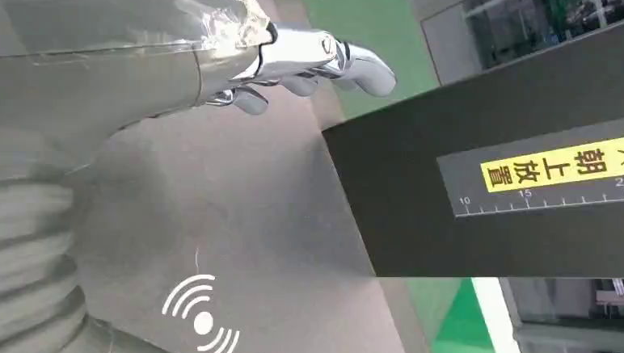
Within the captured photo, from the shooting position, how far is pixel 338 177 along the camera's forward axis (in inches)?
12.20

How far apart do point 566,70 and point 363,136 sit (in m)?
0.137

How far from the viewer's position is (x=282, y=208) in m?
0.255

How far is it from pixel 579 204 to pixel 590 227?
0.015 m

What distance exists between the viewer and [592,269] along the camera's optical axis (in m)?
0.214

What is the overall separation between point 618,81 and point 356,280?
22.1cm

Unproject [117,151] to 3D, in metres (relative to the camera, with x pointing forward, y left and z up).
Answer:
(0.168, 0.096, 0.012)

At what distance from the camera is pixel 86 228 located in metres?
0.154

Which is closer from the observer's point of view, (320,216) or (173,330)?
(173,330)

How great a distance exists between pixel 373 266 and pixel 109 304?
221 mm

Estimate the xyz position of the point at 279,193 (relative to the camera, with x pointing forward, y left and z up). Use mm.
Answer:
(255, 24, -13)

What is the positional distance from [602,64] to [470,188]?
10.1 cm

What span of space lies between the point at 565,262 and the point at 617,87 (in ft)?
0.360

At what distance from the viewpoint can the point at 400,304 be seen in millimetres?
348

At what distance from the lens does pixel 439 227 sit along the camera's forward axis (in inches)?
10.45

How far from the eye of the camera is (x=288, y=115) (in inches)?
10.88

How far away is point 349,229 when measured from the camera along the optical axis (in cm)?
30.7

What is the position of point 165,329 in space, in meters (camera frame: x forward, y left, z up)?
(0.176, 0.076, -0.079)

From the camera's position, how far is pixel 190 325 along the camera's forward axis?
188 mm

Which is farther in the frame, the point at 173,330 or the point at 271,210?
the point at 271,210
